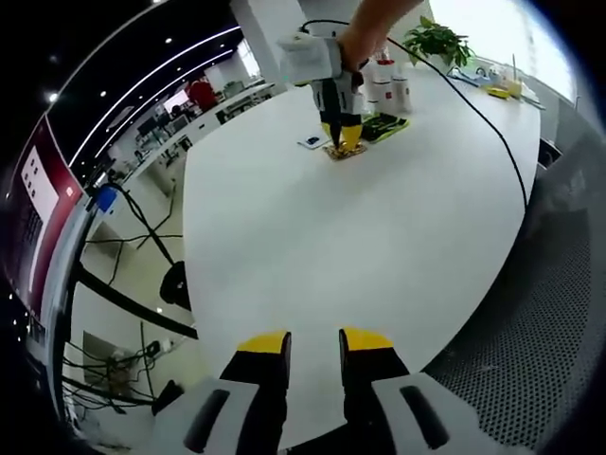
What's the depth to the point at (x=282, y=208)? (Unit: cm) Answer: 26.7 cm
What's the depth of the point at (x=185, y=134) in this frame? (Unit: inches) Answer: 66.1 in
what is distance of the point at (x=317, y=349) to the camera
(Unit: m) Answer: 0.149 m
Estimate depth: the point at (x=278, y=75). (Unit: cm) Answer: 200.9 cm
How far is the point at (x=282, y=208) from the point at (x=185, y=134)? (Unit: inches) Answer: 89.7 in
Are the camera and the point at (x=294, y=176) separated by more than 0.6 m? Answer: No
